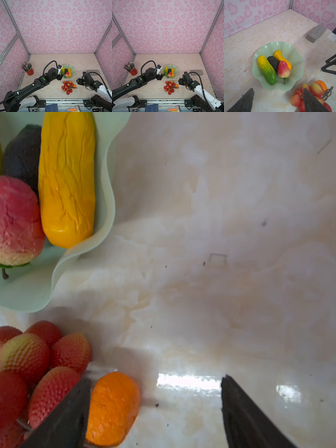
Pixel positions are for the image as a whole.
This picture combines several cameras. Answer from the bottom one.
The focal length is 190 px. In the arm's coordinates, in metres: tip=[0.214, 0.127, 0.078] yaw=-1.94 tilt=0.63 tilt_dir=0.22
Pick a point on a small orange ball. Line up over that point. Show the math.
Small orange ball: at (112, 407)
Going straight down, the gripper lands at: (184, 346)
Gap right in the image ≈ -0.046 m
Gap up in the image ≈ -0.037 m
Image right, in the arm's axes = (cos(yaw), sin(yaw)) = (cos(-1.94), sin(-1.94)) = (-0.361, -0.933)
Image up, in the arm's axes = (-sin(yaw), cos(yaw)) = (0.933, -0.361)
Move = gap right · image right + gap up · image up = -0.046 · (-0.361, -0.933) + (-0.037) · (0.933, -0.361) = (-0.018, 0.056) m
Target = tip + move = (0.214, 0.127) + (-0.018, 0.056) = (0.196, 0.183) m
Length of the move = √((-0.018)² + 0.056²) = 0.059 m
Lined up to begin with (within 0.02 m)? 0.059 ≥ 0.02, so no
